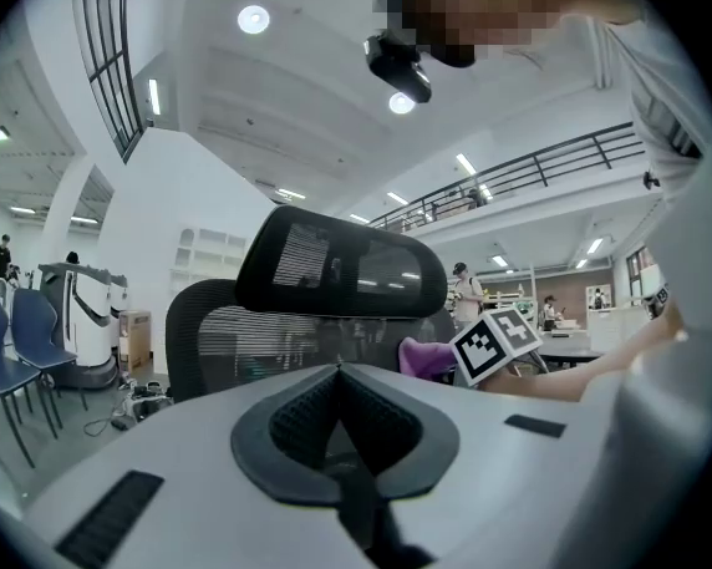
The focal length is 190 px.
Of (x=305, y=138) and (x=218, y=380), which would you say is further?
(x=305, y=138)

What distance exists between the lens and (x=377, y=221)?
5.826 metres

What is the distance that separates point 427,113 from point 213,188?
5.138 metres

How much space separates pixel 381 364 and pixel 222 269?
8.859 feet

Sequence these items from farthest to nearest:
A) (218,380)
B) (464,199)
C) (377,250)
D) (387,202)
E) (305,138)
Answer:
(387,202) > (305,138) > (464,199) > (377,250) > (218,380)

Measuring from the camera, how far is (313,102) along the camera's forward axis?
3528 mm

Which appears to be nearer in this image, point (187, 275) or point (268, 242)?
point (268, 242)

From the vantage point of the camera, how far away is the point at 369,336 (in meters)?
0.315

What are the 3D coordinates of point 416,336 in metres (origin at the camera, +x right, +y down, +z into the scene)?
(0.120, 0.103, 0.360)

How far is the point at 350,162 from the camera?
5688 millimetres

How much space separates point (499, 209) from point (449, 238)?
3.601 feet

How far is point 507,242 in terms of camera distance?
3447 mm

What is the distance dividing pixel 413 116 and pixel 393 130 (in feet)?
2.405

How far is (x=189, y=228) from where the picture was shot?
1.937m

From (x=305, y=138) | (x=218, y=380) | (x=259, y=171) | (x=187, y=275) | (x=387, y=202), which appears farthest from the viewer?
(x=387, y=202)

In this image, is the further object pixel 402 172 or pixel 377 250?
pixel 402 172

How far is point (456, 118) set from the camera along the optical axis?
10.679 feet

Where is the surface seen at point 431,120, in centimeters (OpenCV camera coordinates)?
(199.6, -408.9, 363.4)

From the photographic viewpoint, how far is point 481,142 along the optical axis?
3682mm

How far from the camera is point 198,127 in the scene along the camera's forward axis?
10.942 feet

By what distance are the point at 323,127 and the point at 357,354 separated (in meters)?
6.190

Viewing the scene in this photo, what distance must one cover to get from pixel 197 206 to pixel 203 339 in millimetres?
3002

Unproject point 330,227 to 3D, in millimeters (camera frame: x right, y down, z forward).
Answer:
(-39, -89, 280)
